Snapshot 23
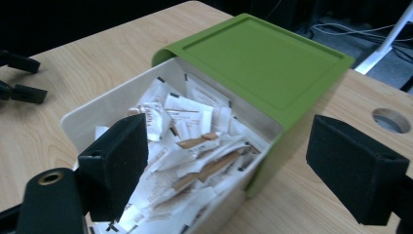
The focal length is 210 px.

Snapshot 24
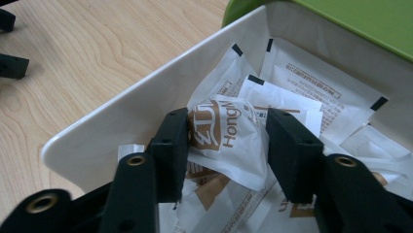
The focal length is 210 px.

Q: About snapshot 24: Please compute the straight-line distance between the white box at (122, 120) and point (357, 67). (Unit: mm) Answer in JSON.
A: {"value_mm": 111}
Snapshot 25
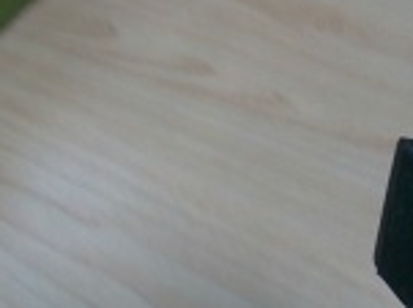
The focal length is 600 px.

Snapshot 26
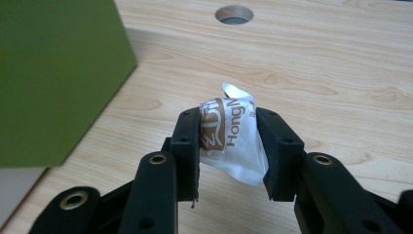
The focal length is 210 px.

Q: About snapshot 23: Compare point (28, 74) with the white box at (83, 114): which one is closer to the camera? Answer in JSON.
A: {"value": "white box at (83, 114)"}
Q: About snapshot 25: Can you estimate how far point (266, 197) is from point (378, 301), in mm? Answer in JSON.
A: {"value_mm": 52}
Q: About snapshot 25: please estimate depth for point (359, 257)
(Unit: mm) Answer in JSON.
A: {"value_mm": 227}
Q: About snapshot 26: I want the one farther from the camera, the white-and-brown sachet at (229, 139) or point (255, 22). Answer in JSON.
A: {"value": "point (255, 22)"}
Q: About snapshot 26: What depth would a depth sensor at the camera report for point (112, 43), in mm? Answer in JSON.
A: {"value_mm": 179}
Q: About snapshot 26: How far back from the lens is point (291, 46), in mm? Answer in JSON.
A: {"value_mm": 230}
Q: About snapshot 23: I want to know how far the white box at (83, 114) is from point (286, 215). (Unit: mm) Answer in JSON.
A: {"value_mm": 225}
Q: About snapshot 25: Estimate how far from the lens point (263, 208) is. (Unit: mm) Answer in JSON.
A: {"value_mm": 233}
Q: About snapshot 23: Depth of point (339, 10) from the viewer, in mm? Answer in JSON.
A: {"value_mm": 1767}
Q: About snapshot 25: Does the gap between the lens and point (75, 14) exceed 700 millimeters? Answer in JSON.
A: {"value": false}
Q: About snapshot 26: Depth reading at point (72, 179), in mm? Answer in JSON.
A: {"value_mm": 150}
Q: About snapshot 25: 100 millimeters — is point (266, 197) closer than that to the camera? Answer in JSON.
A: {"value": false}
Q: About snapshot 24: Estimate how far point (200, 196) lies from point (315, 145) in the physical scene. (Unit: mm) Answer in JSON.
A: {"value_mm": 50}
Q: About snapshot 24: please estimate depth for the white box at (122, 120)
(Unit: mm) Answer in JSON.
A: {"value_mm": 88}
